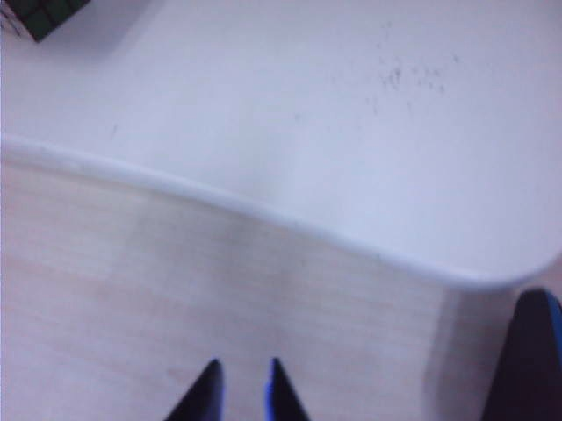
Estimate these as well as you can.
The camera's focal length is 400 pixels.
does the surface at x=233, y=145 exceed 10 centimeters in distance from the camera yes
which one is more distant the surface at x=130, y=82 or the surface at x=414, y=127 surface at x=130, y=82
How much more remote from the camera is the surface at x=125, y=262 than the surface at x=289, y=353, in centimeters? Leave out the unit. 3.6
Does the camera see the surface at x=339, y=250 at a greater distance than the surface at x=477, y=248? yes
